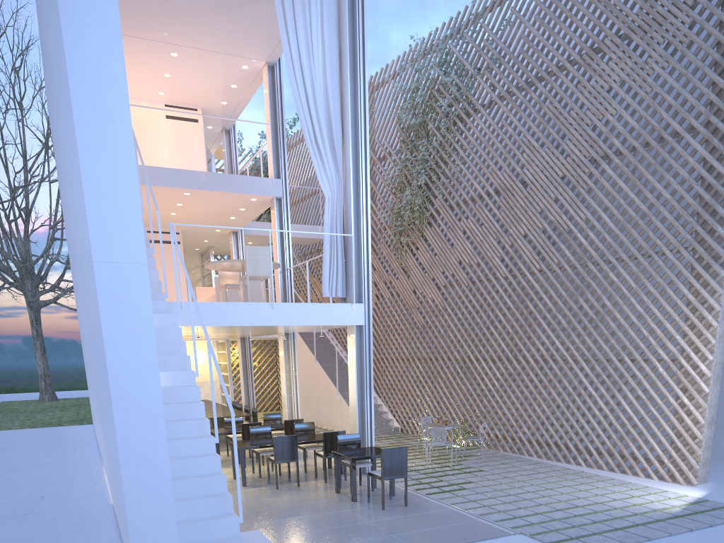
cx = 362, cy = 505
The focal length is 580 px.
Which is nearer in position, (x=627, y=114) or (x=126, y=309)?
(x=126, y=309)

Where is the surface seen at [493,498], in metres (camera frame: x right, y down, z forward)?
(0.94, -0.05, 4.15)

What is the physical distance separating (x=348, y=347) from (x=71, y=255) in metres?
3.60

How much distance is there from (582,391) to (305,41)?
338 centimetres

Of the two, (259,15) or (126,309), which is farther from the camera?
(259,15)

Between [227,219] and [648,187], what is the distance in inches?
178

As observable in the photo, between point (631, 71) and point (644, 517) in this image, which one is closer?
point (644, 517)

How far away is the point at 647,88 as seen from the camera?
416 centimetres

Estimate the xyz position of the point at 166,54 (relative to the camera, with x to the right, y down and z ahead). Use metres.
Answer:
(-1.82, -4.20, 5.42)

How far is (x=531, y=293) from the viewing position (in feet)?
17.4

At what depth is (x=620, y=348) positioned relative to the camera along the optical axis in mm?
4659

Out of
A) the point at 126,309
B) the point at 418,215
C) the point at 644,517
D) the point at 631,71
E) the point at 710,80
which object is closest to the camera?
the point at 126,309

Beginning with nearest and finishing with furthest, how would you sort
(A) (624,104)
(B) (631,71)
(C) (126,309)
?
(C) (126,309) < (B) (631,71) < (A) (624,104)

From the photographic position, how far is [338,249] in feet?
14.8

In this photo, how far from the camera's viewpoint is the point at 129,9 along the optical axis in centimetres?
469

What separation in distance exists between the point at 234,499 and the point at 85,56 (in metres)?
2.71

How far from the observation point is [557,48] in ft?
15.7

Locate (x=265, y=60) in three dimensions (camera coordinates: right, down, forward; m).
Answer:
(-0.92, -4.26, 5.57)

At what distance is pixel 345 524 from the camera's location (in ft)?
11.7

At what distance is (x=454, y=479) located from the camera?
4.76 m

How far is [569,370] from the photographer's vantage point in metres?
5.11

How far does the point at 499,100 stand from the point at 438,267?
157 centimetres

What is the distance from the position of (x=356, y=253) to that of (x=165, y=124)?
145 inches
